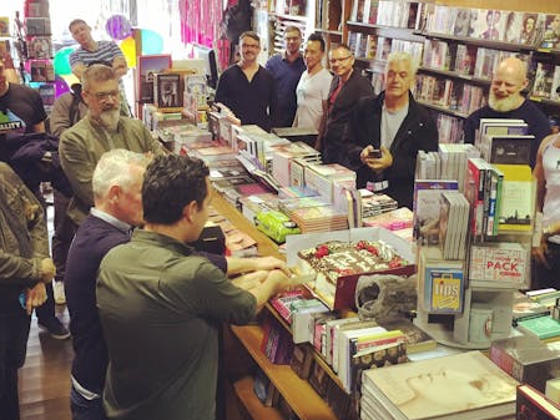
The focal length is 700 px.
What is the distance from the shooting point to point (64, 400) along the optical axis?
14.0ft

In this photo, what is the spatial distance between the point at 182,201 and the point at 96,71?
2.13 meters

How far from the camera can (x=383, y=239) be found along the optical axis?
305 cm

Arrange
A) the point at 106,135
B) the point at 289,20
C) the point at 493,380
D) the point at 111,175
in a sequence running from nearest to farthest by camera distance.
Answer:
the point at 493,380 < the point at 111,175 < the point at 106,135 < the point at 289,20

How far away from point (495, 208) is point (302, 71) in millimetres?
5283

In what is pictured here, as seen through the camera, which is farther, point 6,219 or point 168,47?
point 168,47

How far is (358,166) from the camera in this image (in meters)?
4.74

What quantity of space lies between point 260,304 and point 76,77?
4814mm

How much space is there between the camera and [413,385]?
80.7 inches

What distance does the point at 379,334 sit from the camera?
229 centimetres

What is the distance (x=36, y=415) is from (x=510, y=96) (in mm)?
3563

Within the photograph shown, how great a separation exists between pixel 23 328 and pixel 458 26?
5.18 meters

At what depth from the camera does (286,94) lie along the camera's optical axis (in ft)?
23.2

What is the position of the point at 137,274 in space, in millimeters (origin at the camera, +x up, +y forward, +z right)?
(-198, 2133, -434)

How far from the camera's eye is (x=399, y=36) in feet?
28.1

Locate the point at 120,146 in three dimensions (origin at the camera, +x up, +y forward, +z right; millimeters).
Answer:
(384, 4187, -964)

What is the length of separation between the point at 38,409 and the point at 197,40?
118 inches

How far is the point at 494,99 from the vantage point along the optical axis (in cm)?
467

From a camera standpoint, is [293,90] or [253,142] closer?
[253,142]

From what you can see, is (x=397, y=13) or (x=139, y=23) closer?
(x=139, y=23)

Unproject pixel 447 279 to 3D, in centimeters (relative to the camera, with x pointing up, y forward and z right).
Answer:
(-22, 227, 53)

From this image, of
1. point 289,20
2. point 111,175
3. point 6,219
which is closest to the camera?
point 111,175

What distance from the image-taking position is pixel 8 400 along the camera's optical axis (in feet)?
11.8
